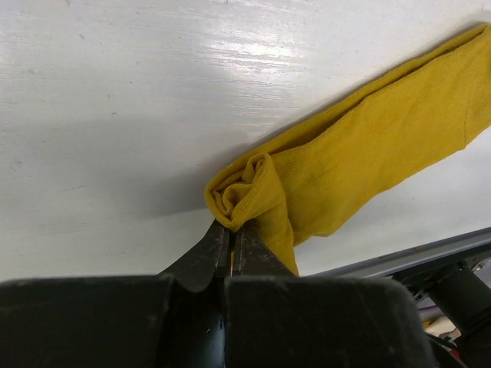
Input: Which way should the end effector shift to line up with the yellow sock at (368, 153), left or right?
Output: Looks like right.
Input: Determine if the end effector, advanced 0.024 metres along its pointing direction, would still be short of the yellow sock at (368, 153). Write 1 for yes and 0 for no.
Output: 1
